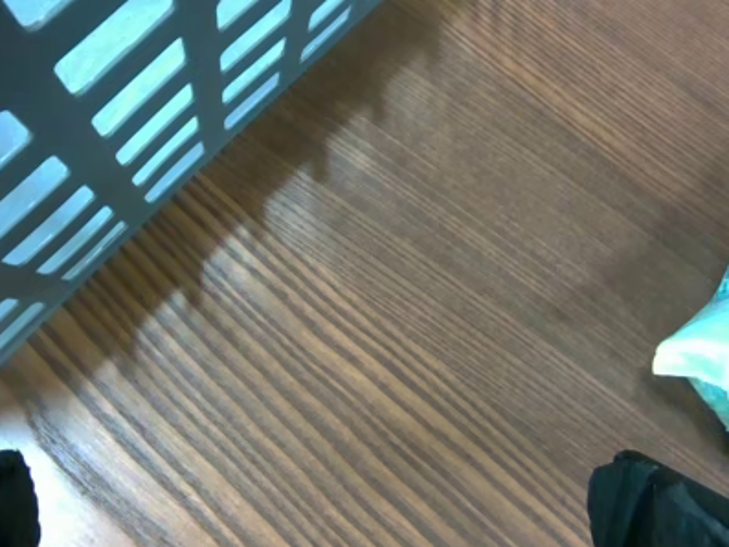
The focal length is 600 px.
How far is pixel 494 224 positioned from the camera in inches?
10.12

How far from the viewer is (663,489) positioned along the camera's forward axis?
0.278 ft

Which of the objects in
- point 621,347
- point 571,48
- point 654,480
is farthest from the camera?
point 571,48

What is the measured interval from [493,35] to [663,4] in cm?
8.5

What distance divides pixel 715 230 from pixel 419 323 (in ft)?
0.448

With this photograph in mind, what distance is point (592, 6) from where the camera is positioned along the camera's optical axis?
0.283m

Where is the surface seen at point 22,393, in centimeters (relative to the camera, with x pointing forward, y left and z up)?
(22.4, 13.4, -4.7)

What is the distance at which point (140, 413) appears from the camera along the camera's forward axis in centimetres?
22.7

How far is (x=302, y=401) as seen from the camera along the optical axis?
0.235 m

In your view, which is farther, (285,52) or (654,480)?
(285,52)

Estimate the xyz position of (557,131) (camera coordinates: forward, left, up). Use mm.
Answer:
(268, -84, 63)

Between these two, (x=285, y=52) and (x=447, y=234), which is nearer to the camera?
(x=285, y=52)

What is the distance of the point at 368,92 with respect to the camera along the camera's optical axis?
0.862 feet

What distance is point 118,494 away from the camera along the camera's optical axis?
0.725ft

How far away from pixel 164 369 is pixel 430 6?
19.9cm

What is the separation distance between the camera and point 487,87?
0.884 feet

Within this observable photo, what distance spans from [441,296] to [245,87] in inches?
4.58

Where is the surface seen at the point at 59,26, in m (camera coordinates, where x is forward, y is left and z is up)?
(0.092, 0.049, 0.040)

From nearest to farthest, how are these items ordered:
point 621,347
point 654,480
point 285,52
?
point 654,480 < point 285,52 < point 621,347

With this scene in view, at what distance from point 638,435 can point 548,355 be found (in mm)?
47

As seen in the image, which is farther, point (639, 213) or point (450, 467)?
point (639, 213)

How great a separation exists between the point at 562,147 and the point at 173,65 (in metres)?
0.185

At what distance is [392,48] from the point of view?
26.8 cm
